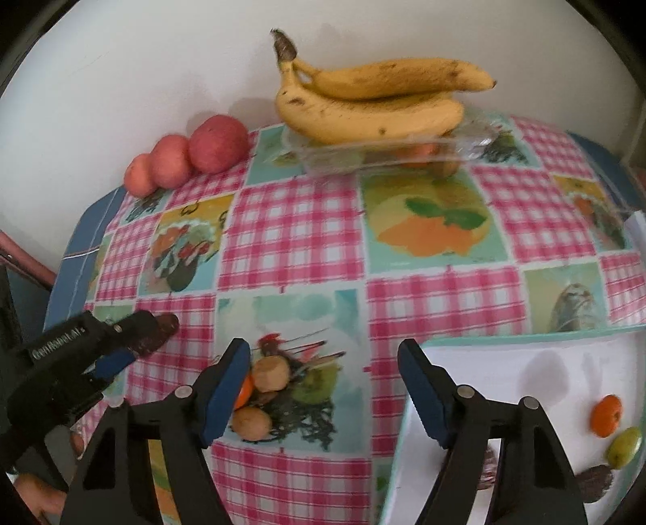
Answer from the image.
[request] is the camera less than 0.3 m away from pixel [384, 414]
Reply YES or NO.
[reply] YES
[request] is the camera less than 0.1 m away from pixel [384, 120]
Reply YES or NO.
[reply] NO
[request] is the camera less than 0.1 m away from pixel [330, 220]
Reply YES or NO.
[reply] NO
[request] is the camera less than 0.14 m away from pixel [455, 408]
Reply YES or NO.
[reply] YES
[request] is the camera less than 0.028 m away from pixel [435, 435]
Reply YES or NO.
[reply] NO
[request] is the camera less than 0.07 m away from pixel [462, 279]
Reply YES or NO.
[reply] NO
